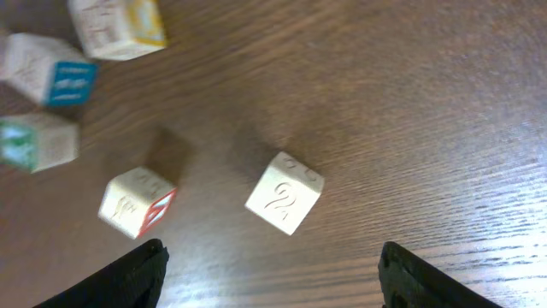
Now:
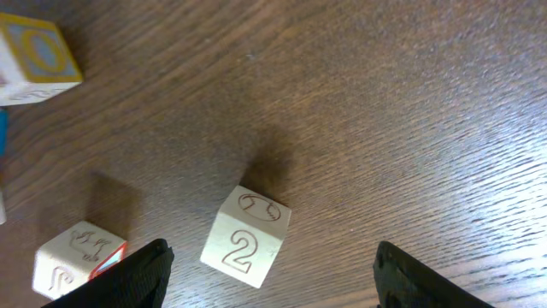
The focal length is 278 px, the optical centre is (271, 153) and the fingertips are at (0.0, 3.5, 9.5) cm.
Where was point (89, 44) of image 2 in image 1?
[177, 17]
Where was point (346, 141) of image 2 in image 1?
[379, 125]
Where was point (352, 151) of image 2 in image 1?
[383, 134]
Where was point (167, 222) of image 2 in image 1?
[215, 177]
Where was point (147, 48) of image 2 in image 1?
[224, 26]
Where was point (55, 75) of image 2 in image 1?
[150, 39]
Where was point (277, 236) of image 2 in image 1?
[313, 193]
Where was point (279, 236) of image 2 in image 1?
[315, 193]
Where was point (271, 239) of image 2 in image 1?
[308, 194]
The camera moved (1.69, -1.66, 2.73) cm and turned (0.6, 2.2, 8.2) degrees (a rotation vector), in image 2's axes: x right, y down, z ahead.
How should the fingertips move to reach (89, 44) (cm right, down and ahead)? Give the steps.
Match in image 1: (177, 17)
Lens distortion: small
Corrected for the turn = (177, 17) rotated by (-0.6, -2.2, -8.2) degrees = (147, 34)
Parallax in x = 147 − 89 = 58 px
Pixels from centre = 147 − 271 = -124 px
Depth = (focal length × move right − pixels from centre × move ahead) / parallax = (278 × 1.69 − (-124) × 2.73) / 58 = (469.82 − (-338.52)) / 58 = 808.34 / 58 = 13.9 cm
Right of the camera = (x − centre x) × depth / focal length = (89 − 271) × 13.9 / 278 = -9.1 cm
Down from the camera = (y − centre y) × depth / focal length = (44 − 153) × 13.9 / 278 = -5.5 cm
Offset = (right, down, depth) − fingertips = (-9.1, -5.5, 13.9) − (0.0, 3.5, 9.5) = (-9.1, -9.0, 4.4) cm
Would closing now pinch that exact spot? no
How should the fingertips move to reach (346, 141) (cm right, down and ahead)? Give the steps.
Match in image 1: (379, 125)
Lens distortion: small
Corrected for the turn = (379, 125) rotated by (-0.6, -2.2, -8.2) degrees = (362, 114)
Parallax in y = 114 − 141 = -27 px
Pixels from centre = 114 − 153 = -39 px
Depth = (focal length × move down − pixels from centre × move ahead) / parallax = (278 × (-1.66) − (-39) × 2.73) / (-27) = (-461.48 − (-106.47)) / (-27) = -355.01 / (-27) = 13.1 cm
Right of the camera = (x − centre x) × depth / focal length = (346 − 271) × 13.1 / 278 = 3.5 cm
Down from the camera = (y − centre y) × depth / focal length = (141 − 153) × 13.1 / 278 = -0.6 cm
Offset = (right, down, depth) − fingertips = (3.5, -0.6, 13.1) − (0.0, 3.5, 9.5) = (3.5, -4.1, 3.6) cm
Would closing now pinch that exact spot? no
